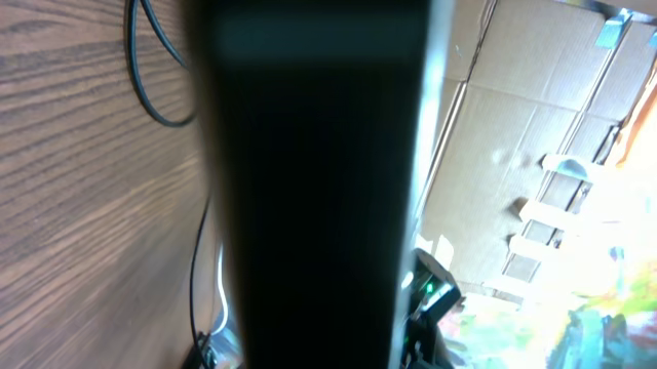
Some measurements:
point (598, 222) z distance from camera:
998 mm
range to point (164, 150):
310 mm
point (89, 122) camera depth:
205 mm
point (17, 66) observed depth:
153 mm
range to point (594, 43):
814 mm
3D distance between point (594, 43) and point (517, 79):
192 mm
